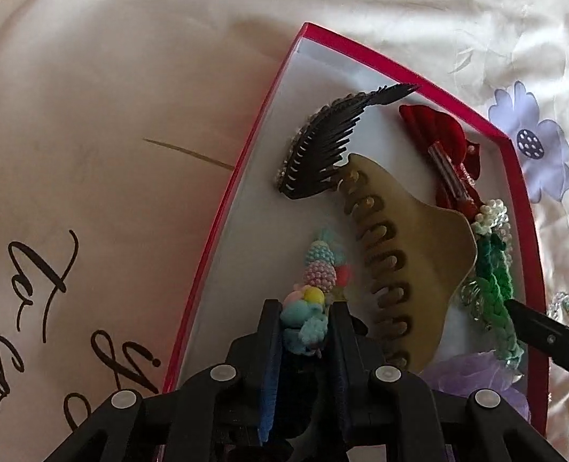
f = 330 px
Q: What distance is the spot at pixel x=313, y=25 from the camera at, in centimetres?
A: 20.8 cm
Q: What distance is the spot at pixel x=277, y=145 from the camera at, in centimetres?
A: 17.7 cm
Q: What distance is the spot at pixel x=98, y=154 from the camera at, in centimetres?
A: 14.8 cm
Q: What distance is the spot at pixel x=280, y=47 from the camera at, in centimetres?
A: 21.7 cm
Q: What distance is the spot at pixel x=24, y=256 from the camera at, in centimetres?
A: 11.3 cm
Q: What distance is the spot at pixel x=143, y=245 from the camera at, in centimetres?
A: 13.8 cm
